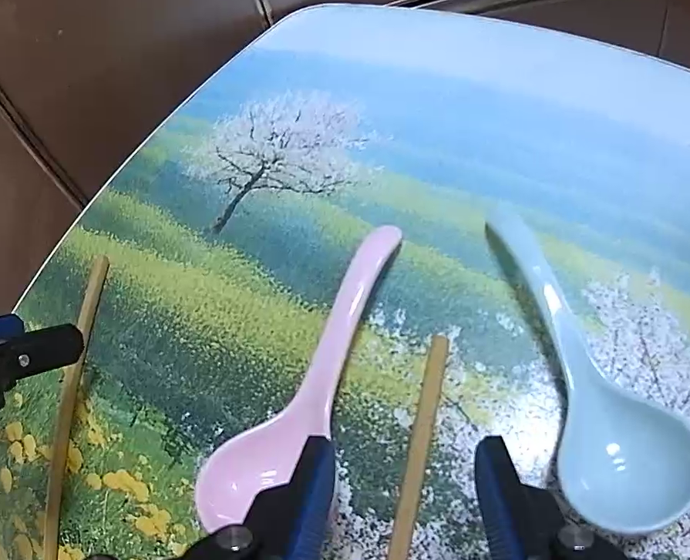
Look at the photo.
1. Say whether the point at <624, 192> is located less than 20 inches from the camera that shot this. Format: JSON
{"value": true}
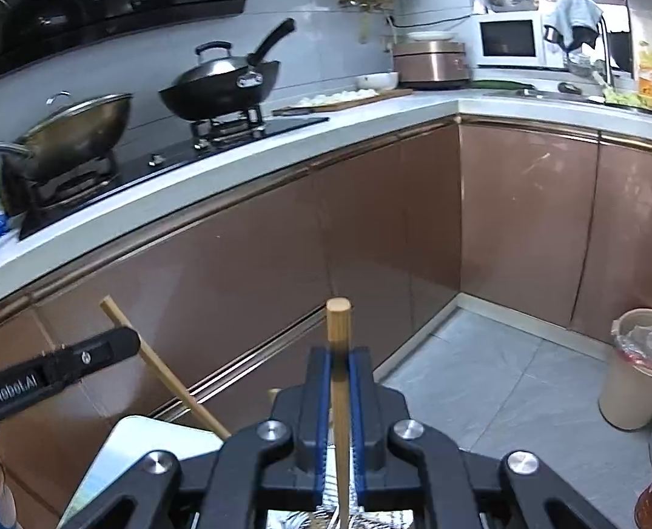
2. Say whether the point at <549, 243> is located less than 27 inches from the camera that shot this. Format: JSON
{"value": false}
